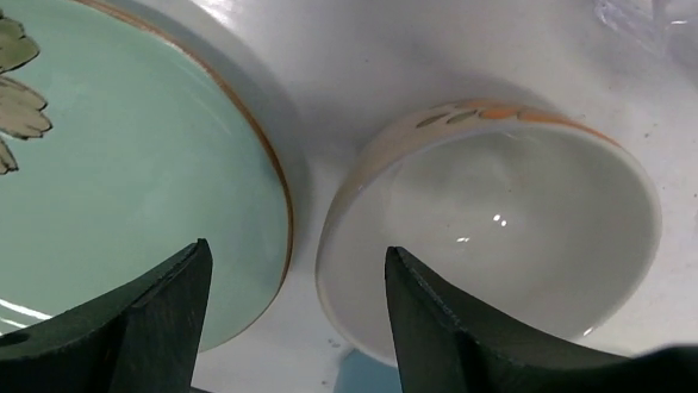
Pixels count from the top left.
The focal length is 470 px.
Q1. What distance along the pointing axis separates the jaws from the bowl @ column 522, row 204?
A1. Around 5.9 cm

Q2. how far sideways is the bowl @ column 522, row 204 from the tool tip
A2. Right by 10.4 cm

